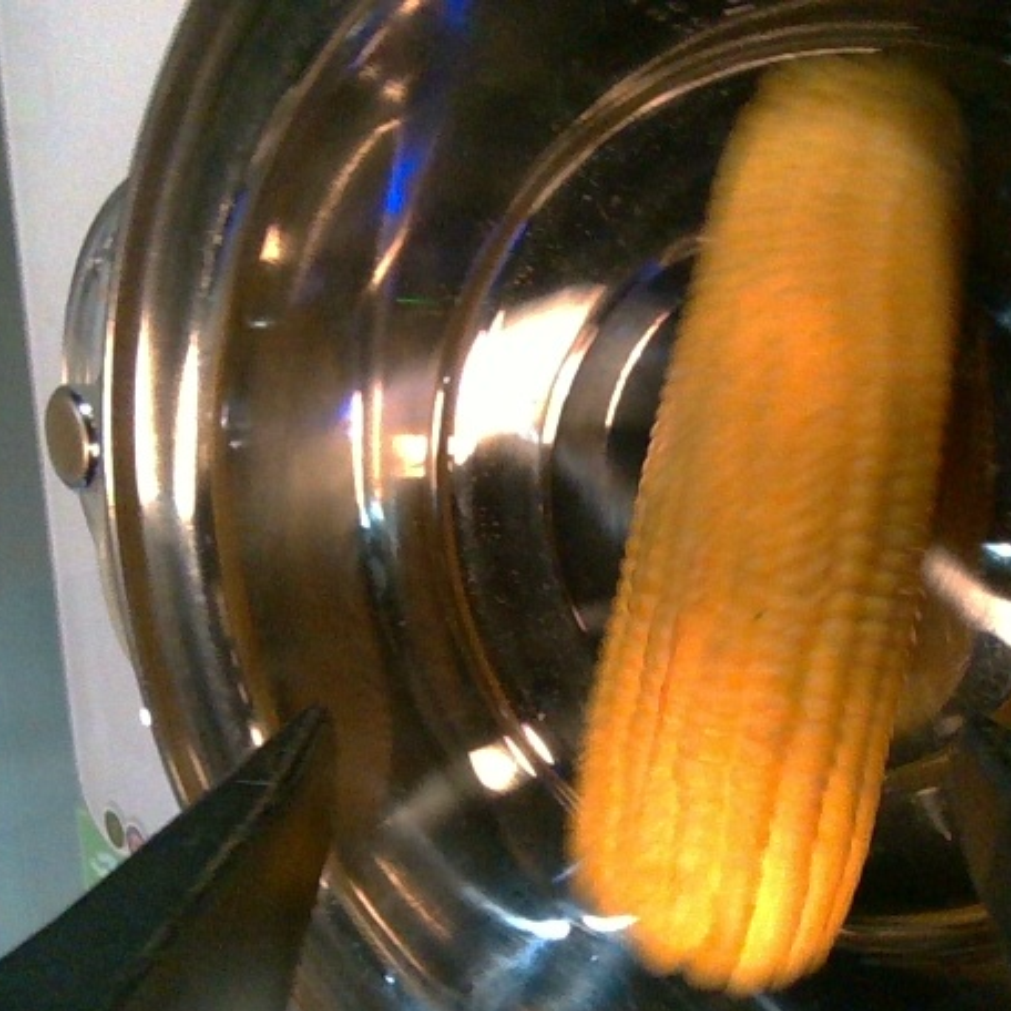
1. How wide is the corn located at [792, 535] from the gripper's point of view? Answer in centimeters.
I'd put it at 4.7 cm.
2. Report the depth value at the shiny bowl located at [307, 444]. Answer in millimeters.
Around 219 mm.
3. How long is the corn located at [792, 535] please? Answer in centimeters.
About 15.8 cm.
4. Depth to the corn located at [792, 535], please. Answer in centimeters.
13.7 cm or so.
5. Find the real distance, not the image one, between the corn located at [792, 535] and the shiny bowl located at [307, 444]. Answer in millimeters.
About 132 mm apart.
